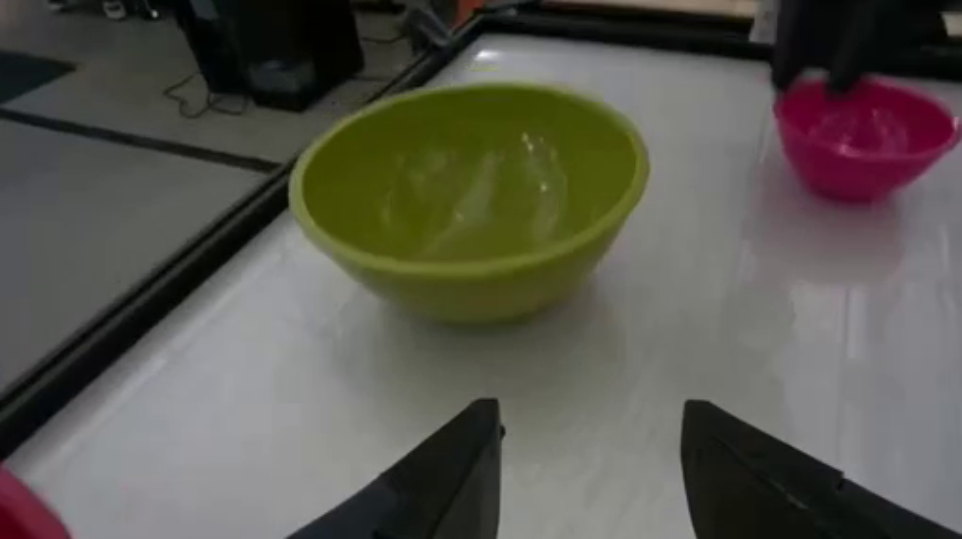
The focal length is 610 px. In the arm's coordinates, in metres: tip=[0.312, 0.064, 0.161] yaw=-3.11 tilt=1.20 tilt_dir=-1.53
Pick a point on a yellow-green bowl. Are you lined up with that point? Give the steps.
Yellow-green bowl: pixel (468, 196)
Where the gripper would land, going straight down: below the picture
Gap right in the picture ≈ -0.063 m
Gap up in the picture ≈ 0.275 m
Picture right, in the arm's axes = (cos(yaw), sin(yaw)) = (cos(-3.11), sin(-3.11)) = (-1.000, -0.032)
Picture up, in the arm's axes = (-sin(yaw), cos(yaw)) = (0.032, -1.000)
Move = gap right × picture right + gap up × picture up = -0.063 × (-1.000, -0.032) + 0.275 × (0.032, -1.000) = (0.072, -0.273) m
New position = tip + move = (0.312, 0.064) + (0.072, -0.273) = (0.384, -0.209) m
Length of the move = √(0.072² + (-0.273)²) = 0.282 m
Lined up (within 0.02 m)? 0.282 ≥ 0.02, so no
